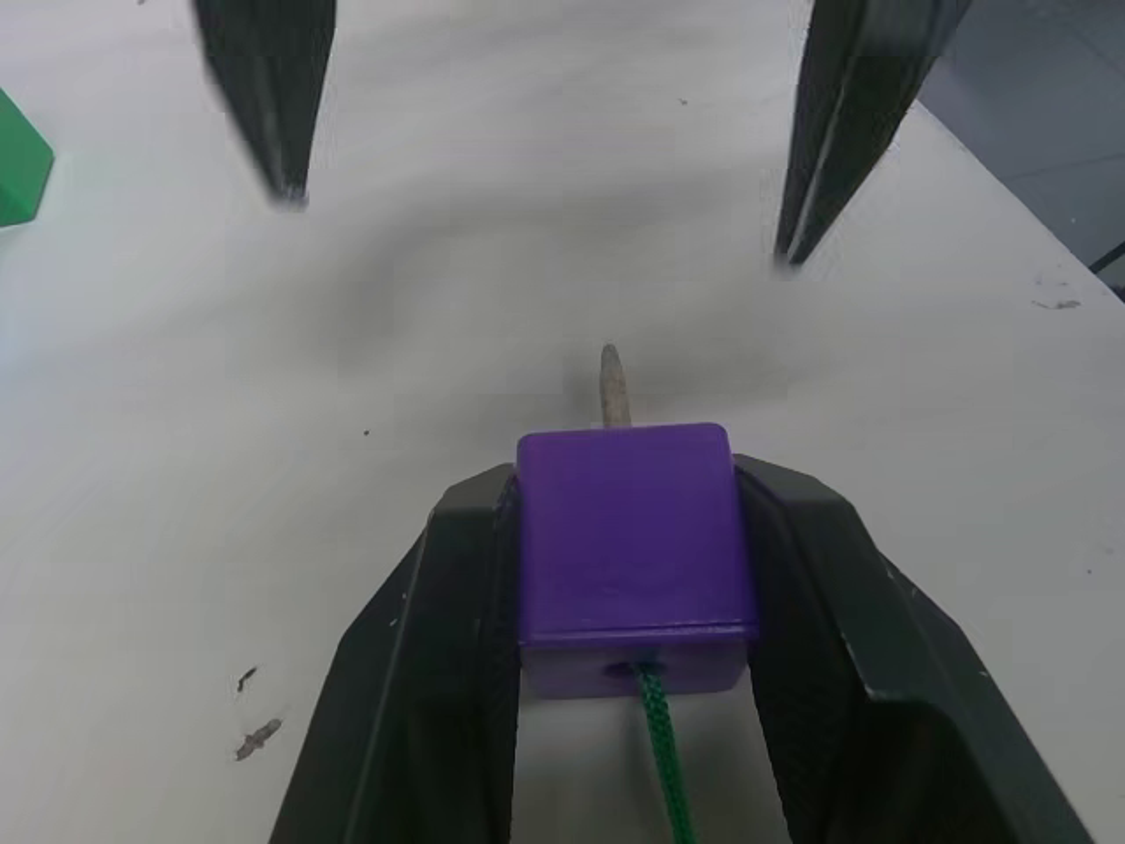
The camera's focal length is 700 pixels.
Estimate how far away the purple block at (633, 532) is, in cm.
8.6
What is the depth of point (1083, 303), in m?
0.13
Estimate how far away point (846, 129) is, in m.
0.08
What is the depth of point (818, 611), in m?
0.06
